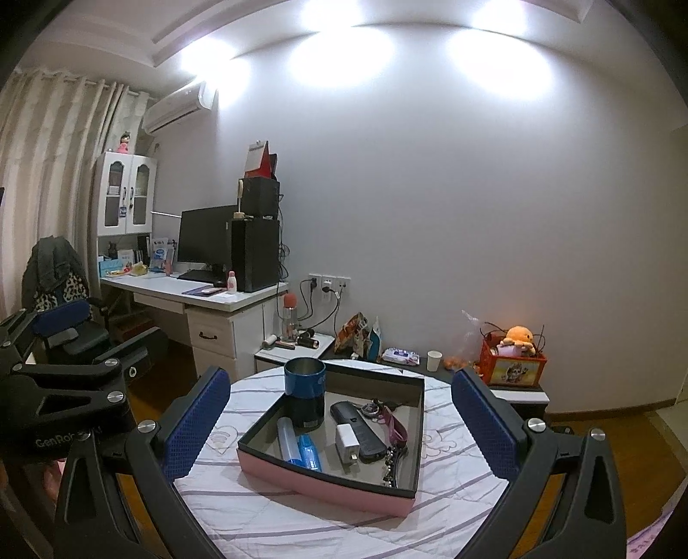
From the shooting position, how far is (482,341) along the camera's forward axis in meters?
1.239

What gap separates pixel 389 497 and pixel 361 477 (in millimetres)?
78

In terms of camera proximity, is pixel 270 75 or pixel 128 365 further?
pixel 270 75

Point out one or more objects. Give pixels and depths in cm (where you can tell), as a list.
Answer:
- upright blue-and-black cup [304,396]: 37.8 cm
- round counter [301,525]
- white plug adapter [347,443]: 32.2 cm
- grey tube [287,439]: 34.0 cm
- pink-walled tray [318,477]: 25.2 cm
- blue tube [310,451]: 32.6 cm

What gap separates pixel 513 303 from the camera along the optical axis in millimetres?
1172

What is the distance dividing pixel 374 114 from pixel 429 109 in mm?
304

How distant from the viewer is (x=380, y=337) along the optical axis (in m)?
1.419

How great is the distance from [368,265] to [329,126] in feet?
2.744

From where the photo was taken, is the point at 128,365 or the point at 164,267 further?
the point at 164,267

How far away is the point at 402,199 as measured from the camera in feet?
4.121

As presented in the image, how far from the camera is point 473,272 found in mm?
1216

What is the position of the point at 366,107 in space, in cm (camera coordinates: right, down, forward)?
(15.0, -104.0, 120.3)

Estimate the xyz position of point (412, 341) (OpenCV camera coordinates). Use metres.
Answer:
(0.394, 0.250, 1.373)

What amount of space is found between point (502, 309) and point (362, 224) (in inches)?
34.06

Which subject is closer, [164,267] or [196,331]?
[196,331]

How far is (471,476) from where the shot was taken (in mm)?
282

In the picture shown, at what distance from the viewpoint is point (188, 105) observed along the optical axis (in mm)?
1374

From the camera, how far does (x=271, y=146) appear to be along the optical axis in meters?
1.403
